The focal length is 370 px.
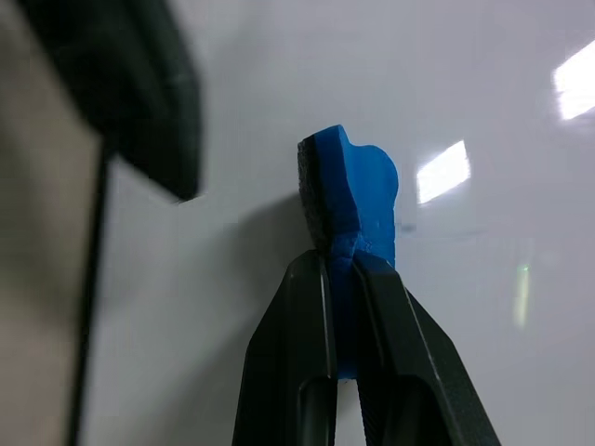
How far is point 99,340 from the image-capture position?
0.110 m

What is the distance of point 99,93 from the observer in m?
0.079

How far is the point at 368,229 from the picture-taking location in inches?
3.82

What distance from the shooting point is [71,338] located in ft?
0.360

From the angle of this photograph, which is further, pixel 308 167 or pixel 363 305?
pixel 308 167

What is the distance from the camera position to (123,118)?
0.082 m

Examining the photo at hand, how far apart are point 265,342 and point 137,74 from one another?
5.9cm

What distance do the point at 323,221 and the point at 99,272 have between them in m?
0.073

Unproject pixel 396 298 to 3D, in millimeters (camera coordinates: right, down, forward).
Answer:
(20, 15, 71)

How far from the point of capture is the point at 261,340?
0.224ft

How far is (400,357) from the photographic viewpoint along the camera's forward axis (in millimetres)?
61

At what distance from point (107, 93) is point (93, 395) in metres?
0.085

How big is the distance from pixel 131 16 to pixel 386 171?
0.079m

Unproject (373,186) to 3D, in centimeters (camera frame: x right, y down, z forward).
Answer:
(2.4, -1.1, 10.7)

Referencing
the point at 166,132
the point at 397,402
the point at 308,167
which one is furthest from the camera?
the point at 308,167

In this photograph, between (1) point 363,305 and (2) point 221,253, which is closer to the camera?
(1) point 363,305

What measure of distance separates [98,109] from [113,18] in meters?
0.022

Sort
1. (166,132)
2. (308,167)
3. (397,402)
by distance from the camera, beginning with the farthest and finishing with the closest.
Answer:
1. (308,167)
2. (166,132)
3. (397,402)

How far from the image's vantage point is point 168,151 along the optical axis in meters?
0.083

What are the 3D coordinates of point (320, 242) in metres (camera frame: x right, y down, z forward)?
(0.007, 0.005, 0.099)

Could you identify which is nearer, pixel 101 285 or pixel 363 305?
pixel 363 305

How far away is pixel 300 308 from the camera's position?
7.1 centimetres
